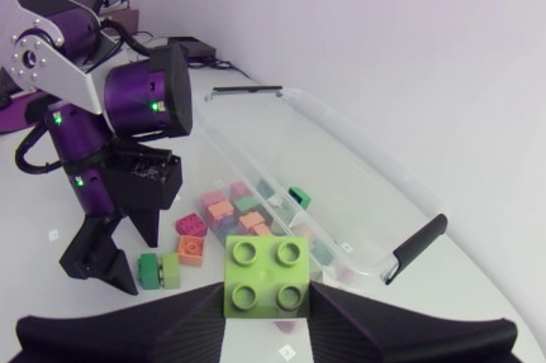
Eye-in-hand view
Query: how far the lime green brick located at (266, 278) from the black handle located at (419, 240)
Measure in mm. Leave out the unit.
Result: 164
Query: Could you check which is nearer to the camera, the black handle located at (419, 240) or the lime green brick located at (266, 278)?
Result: lime green brick
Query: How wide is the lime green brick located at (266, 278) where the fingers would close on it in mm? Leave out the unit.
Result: 31
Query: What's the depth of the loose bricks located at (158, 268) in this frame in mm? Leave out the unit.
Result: 324
